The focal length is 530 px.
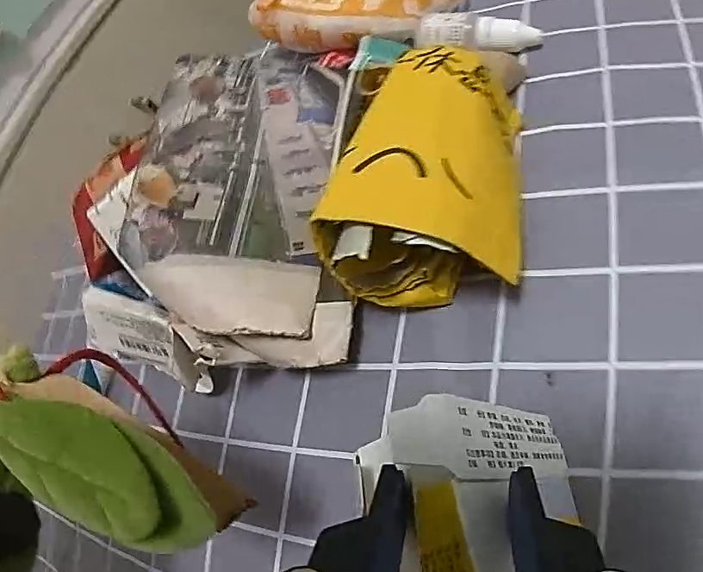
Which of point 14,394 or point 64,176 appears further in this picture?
point 64,176

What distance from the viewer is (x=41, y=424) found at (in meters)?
0.115

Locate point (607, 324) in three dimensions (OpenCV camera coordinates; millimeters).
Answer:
(80, 11, 153)

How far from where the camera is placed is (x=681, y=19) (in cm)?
19.0

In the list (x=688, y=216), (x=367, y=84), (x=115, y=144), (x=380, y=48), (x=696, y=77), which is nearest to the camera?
(x=688, y=216)

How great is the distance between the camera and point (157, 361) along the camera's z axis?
0.755 ft

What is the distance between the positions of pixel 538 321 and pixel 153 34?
2.536 ft

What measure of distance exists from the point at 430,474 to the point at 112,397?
232 millimetres

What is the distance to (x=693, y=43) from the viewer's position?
18.1 cm

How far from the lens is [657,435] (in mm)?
130

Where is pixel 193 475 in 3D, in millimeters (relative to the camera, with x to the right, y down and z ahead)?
(-38, 42, 115)

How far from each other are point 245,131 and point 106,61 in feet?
1.908

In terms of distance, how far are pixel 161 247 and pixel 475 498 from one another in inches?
6.12

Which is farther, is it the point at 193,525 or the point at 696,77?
the point at 696,77

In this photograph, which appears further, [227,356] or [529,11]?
[529,11]

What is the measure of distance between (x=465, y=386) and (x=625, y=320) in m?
0.057

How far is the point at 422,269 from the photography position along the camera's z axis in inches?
7.12

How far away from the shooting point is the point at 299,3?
28.0 cm

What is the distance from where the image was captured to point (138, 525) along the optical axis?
108 millimetres

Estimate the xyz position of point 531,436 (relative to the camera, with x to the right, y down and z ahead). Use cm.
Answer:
(4.6, 3.9, 12.9)

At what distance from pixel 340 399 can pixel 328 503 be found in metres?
0.039

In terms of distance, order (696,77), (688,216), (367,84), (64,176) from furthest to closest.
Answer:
(64,176)
(367,84)
(696,77)
(688,216)

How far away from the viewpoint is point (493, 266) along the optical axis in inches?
6.09
